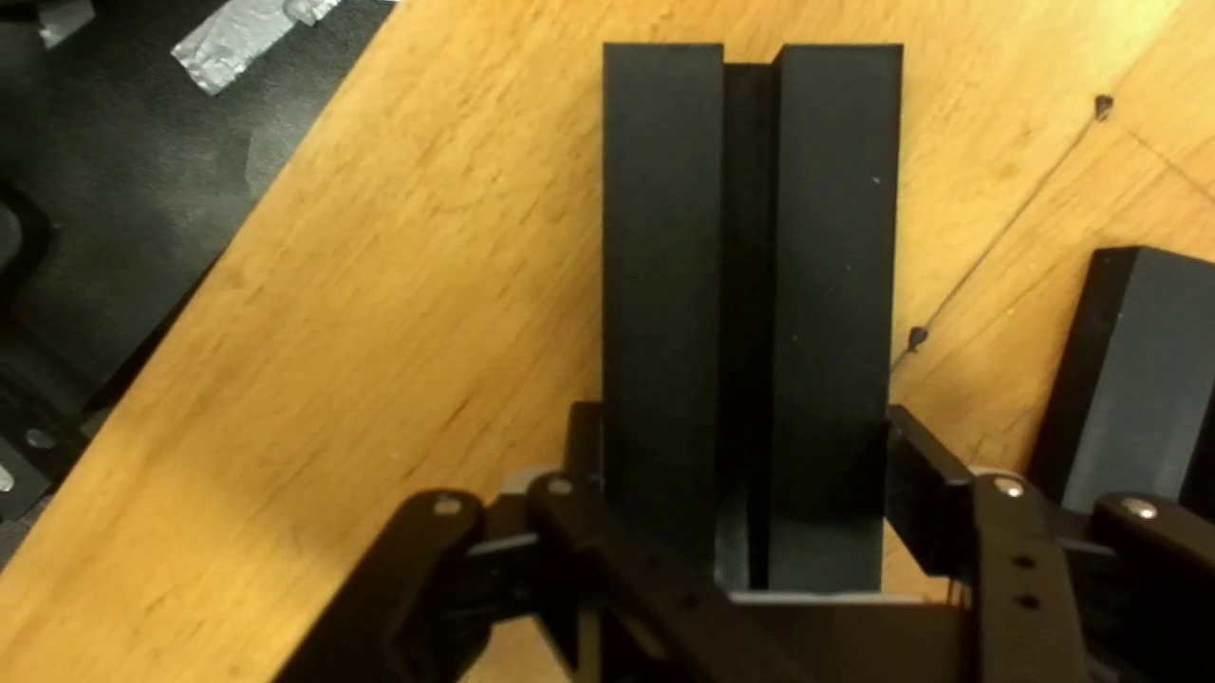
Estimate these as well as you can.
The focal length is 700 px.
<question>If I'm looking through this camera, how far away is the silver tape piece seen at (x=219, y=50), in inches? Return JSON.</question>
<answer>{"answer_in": 9.5}</answer>
